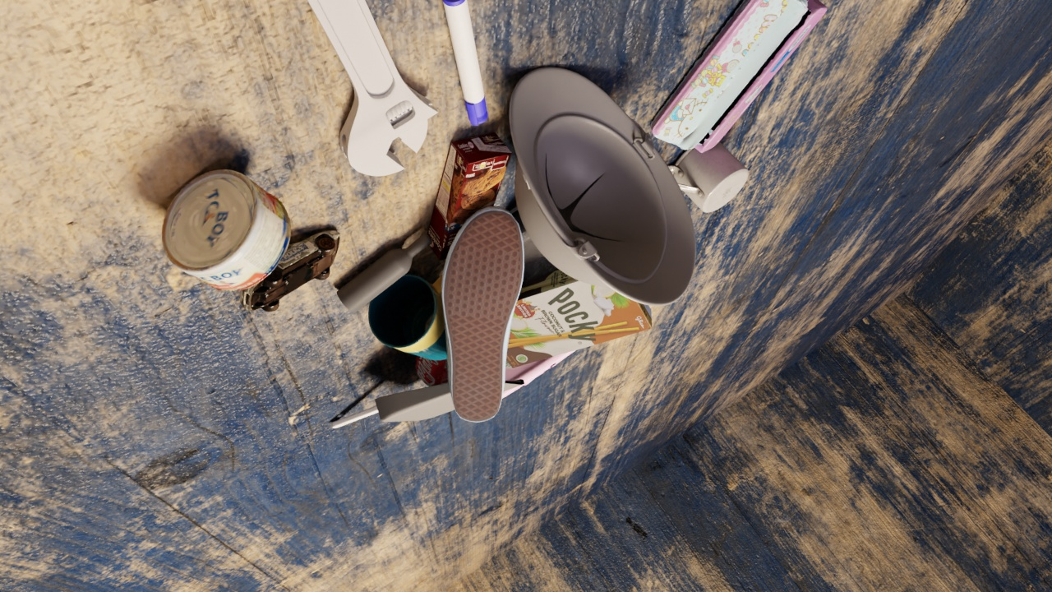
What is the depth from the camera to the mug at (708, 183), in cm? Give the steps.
Edge pixels: (685, 151), (732, 199)
Real size parallel to the image plane ~ 9.1 cm
Size in the image = sqrt((732 - 685)**2 + (199 - 151)**2) = 67 px
Focal length ~ 750 px
Depth = focal length * real size / size in the image = 750 * 9.1 / 67 = 101.9 cm
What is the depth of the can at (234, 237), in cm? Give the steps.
Edge pixels: (162, 229), (290, 229)
Real size parallel to the image plane ~ 9.8 cm
Size in the image = 290 - 162 = 128 px
Depth = focal length * real size / size in the image = 750 * 9.8 / 128 = 57.4 cm
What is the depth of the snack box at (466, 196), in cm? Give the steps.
Edge pixels: (476, 136), (443, 258)
Real size parallel to the image plane ~ 13.0 cm
Size in the image = sqrt((476 - 443)**2 + (258 - 136)**2) = 126 px
Depth = focal length * real size / size in the image = 750 * 13.0 / 126 = 77.4 cm
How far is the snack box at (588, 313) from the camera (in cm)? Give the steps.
Edge pixels: (507, 354), (650, 312)
Real size parallel to the image plane ~ 17.7 cm
Size in the image = sqrt((650 - 507)**2 + (354 - 312)**2) = 149 px
Depth = focal length * real size / size in the image = 750 * 17.7 / 149 = 89.1 cm
